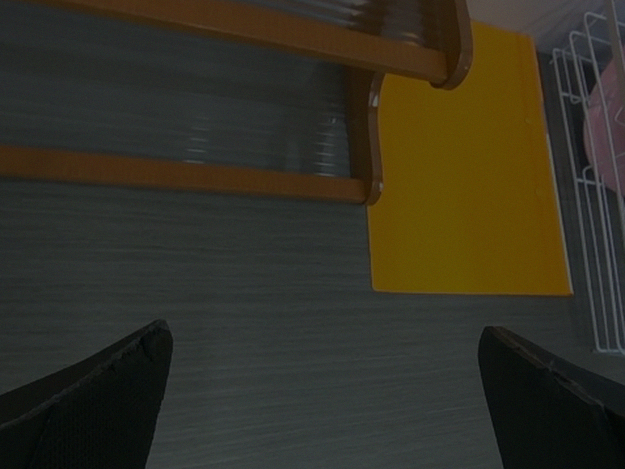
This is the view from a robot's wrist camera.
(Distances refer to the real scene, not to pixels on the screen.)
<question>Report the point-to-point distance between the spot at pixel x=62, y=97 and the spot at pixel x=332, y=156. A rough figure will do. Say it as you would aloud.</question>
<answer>Twenty-three centimetres.</answer>
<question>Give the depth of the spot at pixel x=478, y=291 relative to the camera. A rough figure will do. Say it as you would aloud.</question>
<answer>Fifty centimetres.</answer>
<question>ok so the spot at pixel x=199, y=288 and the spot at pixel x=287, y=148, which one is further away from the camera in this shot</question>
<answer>The spot at pixel x=287, y=148.</answer>
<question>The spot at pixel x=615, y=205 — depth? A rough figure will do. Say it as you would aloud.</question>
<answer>Sixty-one centimetres.</answer>
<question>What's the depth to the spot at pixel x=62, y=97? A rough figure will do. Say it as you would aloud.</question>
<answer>Forty-one centimetres.</answer>
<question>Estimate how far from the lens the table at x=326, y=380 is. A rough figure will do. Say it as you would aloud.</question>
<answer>Forty-two centimetres.</answer>
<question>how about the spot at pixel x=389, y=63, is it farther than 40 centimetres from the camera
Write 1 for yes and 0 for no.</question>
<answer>0</answer>
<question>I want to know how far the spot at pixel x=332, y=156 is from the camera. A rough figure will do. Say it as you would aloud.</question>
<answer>Forty-eight centimetres.</answer>
